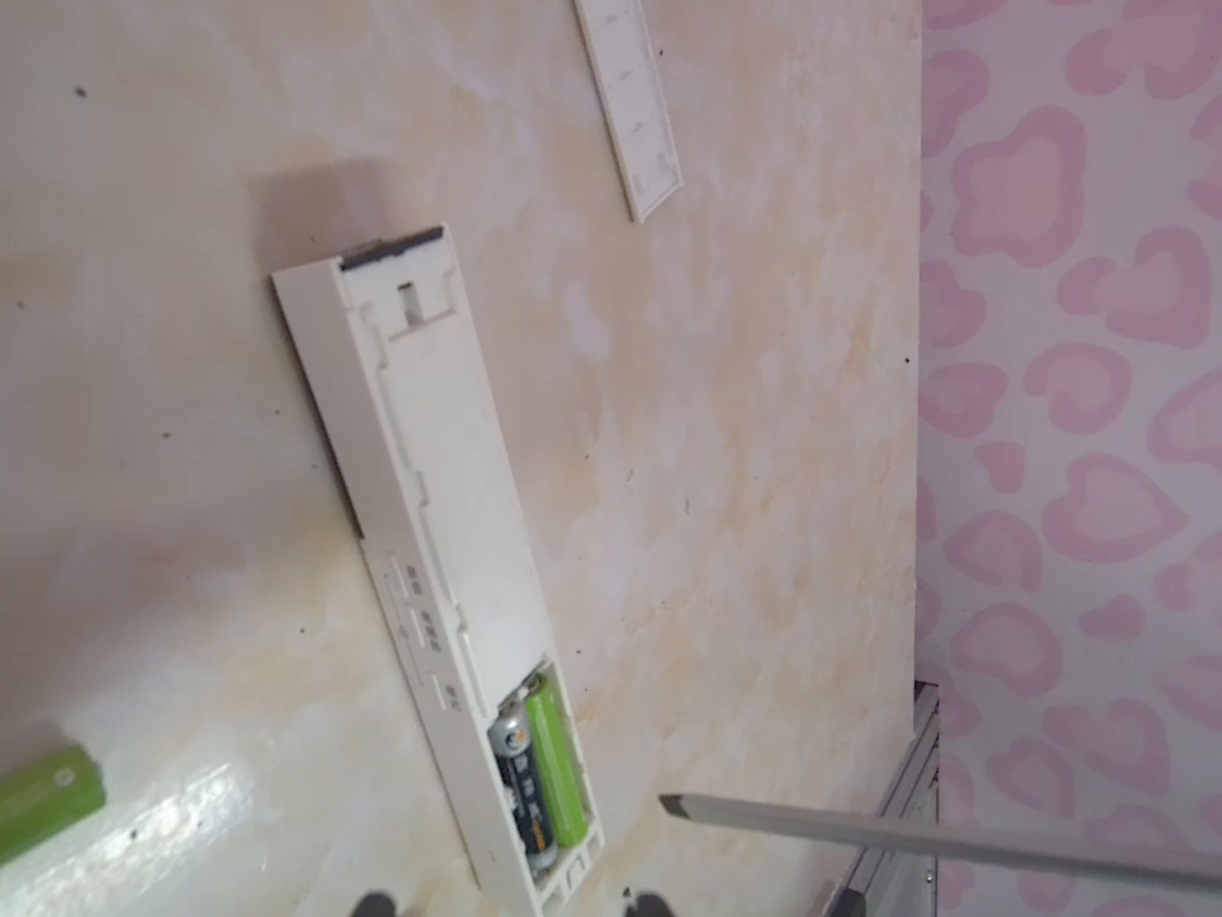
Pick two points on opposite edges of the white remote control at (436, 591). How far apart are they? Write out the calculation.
Actual size ≈ 3.4 cm
Opposite edges: (382, 606), (534, 564)
Size in the image = √((534 − 382)² + (606 − 564)²) = 158 px
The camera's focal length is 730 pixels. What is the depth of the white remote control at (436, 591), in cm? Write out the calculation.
Distance = focal length × actual size / size in the image = 730 × 3.4 / 158 = 15.7 cm
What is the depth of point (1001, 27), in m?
0.467
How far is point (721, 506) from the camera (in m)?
0.281
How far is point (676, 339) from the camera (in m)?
0.248
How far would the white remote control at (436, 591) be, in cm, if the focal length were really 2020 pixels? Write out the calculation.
Distance = focal length × actual size / size in the image = 2020 × 3.4 / 158 = 43.5 cm
